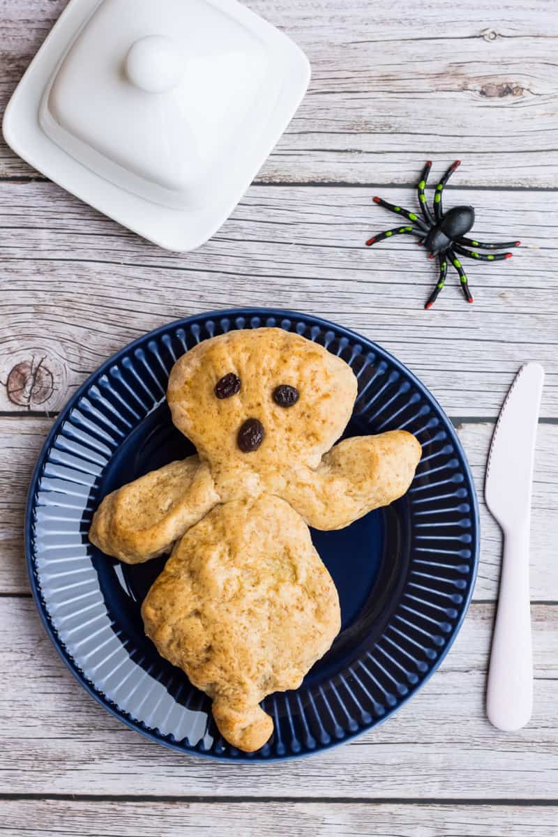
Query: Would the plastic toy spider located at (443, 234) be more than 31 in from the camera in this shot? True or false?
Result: false
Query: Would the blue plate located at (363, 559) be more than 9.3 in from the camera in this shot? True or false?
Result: true
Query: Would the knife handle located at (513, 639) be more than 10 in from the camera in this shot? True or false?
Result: true
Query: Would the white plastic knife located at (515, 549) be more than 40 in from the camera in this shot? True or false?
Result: false
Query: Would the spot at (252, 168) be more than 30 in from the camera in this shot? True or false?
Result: false
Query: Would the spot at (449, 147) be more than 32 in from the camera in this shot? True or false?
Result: false
